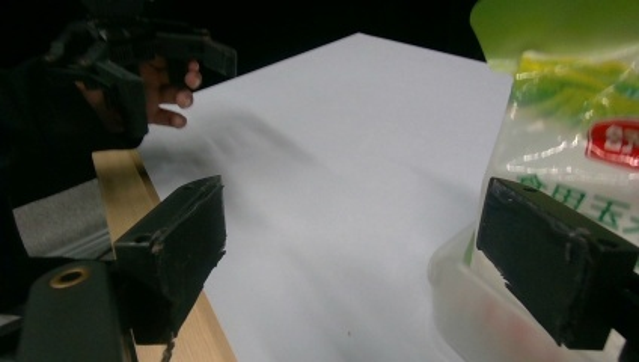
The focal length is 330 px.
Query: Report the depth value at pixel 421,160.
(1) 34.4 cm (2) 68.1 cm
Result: (1) 34.4 cm
